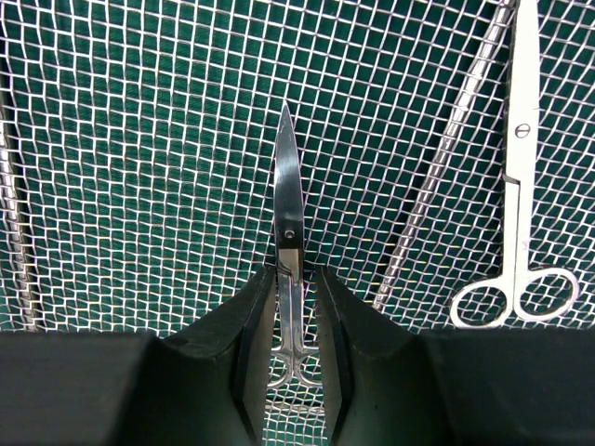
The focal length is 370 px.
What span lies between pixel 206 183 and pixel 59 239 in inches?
2.58

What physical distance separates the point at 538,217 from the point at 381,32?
0.303 feet

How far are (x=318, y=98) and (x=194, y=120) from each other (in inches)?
1.63

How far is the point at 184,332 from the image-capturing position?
0.080 m

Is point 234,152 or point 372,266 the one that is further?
point 372,266

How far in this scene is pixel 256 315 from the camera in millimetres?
93

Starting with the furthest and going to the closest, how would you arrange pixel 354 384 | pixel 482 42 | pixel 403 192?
pixel 403 192
pixel 482 42
pixel 354 384

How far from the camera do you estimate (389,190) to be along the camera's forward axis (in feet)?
0.438

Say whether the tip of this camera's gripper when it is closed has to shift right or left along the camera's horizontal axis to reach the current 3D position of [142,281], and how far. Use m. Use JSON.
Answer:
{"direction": "left", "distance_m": 0.061}

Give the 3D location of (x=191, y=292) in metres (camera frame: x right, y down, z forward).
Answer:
(-0.044, 0.030, 0.155)

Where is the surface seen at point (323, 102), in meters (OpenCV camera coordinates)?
(0.009, -0.039, 0.118)

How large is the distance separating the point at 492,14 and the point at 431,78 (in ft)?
0.076

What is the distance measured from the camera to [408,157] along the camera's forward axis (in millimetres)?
127

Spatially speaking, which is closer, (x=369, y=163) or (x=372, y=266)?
(x=369, y=163)

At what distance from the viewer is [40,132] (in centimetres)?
12.3

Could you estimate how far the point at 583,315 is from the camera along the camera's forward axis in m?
0.162

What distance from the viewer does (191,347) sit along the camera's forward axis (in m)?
0.066

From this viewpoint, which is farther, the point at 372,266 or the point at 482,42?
the point at 372,266

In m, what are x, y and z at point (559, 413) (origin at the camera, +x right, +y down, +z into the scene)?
(0.021, 0.015, 0.028)

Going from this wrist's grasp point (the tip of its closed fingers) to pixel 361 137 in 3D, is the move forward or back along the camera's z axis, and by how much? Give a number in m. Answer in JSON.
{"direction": "back", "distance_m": 0.025}

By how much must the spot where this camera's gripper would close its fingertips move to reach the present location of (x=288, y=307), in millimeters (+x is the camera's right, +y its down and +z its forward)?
(0, 17, 5)

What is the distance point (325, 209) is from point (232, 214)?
3.5cm

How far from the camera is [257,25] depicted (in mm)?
108

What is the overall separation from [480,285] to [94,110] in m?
0.159

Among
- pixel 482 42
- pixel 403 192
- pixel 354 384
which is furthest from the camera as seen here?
pixel 403 192

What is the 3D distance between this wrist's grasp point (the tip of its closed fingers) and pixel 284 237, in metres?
0.017

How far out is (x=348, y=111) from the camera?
0.393 ft
